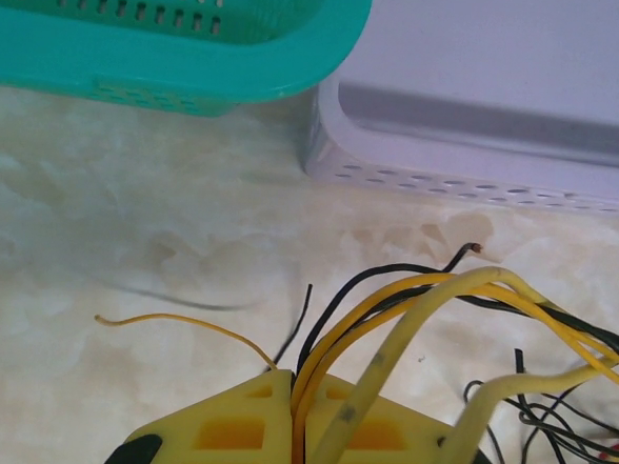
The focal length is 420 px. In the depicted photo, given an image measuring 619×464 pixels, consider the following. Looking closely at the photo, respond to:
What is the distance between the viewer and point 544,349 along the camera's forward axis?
0.21 metres

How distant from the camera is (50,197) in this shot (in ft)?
0.60

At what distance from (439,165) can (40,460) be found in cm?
19.6

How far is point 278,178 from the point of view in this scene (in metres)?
0.20

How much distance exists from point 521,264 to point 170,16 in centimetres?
21.9

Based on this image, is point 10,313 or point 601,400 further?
point 601,400

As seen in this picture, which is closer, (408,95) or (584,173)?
(584,173)

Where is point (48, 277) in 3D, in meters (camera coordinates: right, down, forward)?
(-0.115, 0.020, 0.178)

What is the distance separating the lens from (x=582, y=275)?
22.5 cm

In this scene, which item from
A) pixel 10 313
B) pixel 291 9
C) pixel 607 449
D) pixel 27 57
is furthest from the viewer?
pixel 607 449

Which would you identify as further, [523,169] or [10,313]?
[10,313]

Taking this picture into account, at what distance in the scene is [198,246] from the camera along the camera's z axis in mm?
191

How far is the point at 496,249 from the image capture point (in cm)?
21.8

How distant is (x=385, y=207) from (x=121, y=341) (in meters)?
0.14

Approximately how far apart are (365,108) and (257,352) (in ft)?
0.43

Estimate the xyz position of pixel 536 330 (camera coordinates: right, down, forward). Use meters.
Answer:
(0.117, 0.051, 0.215)

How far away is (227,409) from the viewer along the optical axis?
7.2 cm

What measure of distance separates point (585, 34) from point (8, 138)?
12.24 inches

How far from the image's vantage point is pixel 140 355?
180 millimetres

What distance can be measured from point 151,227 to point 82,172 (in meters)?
0.04

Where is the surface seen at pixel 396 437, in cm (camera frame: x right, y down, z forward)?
(1.4, 3.4, 6.7)

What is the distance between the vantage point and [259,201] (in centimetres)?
19.9

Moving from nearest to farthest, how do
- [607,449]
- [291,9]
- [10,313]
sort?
[291,9]
[10,313]
[607,449]
